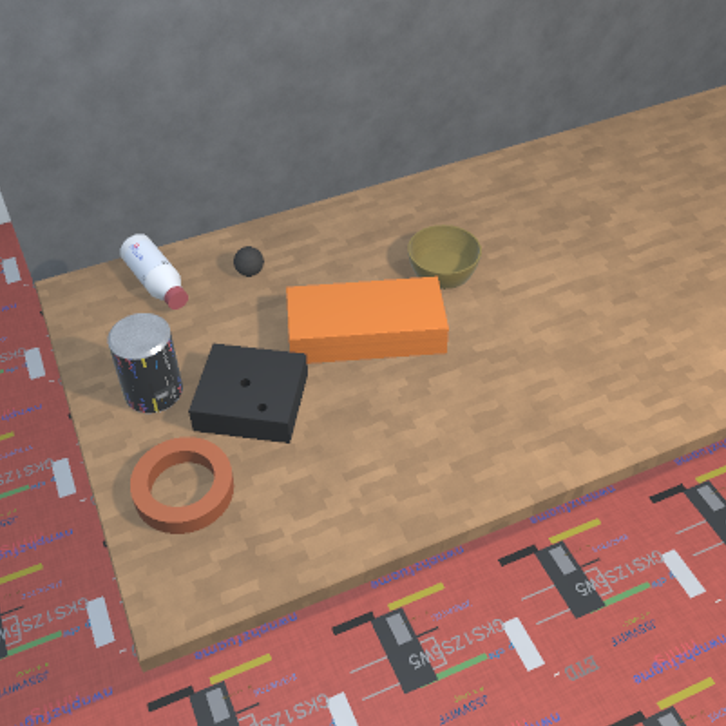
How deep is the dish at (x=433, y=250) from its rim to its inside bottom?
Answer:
Roughly 37 mm
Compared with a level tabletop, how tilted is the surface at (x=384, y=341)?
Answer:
Roughly 88 deg
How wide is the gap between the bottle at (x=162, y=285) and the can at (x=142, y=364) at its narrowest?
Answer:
Roughly 94 mm
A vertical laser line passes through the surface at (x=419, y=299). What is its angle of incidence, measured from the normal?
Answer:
Roughly 0 deg
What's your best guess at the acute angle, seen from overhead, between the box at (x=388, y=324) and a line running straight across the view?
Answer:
Roughly 5 deg
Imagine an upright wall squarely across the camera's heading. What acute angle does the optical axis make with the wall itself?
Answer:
Roughly 41 deg
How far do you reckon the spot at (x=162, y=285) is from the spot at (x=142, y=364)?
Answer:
Roughly 199 mm
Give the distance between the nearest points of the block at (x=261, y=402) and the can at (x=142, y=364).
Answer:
Roughly 29 mm
